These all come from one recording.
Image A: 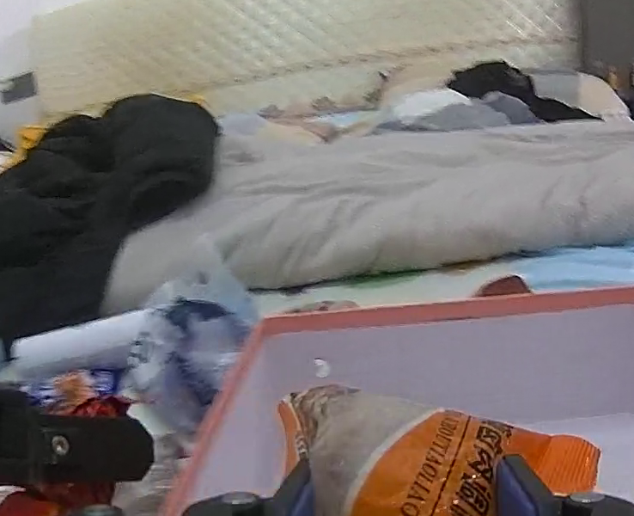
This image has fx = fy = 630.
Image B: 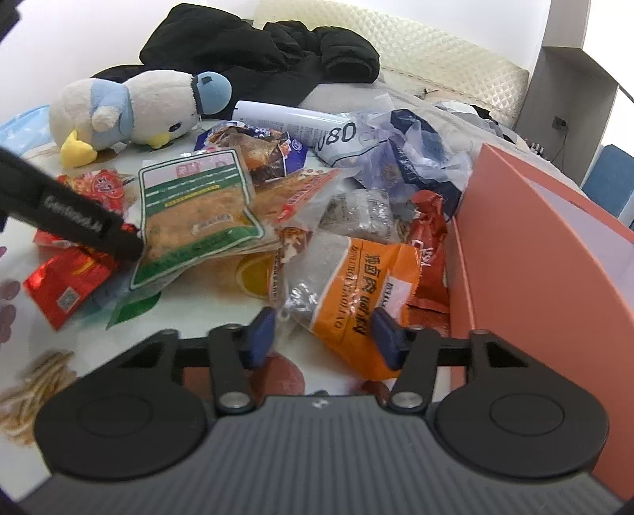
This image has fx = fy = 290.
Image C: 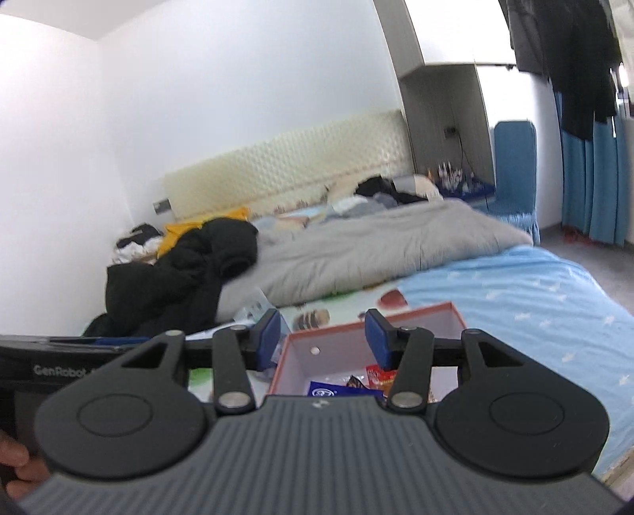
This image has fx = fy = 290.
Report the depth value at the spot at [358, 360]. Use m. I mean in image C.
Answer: 0.525
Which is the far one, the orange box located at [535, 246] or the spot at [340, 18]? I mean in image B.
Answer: spot at [340, 18]
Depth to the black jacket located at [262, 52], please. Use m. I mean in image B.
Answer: 0.506
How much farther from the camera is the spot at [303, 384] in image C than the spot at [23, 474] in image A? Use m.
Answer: 0.399
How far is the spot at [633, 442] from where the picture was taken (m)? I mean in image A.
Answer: 0.433
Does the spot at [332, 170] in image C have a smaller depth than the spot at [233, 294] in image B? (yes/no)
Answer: No.
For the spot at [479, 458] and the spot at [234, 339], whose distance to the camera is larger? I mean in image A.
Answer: spot at [234, 339]
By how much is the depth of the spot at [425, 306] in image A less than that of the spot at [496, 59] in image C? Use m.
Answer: 0.857
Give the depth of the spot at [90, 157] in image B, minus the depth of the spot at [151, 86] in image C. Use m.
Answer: -1.537
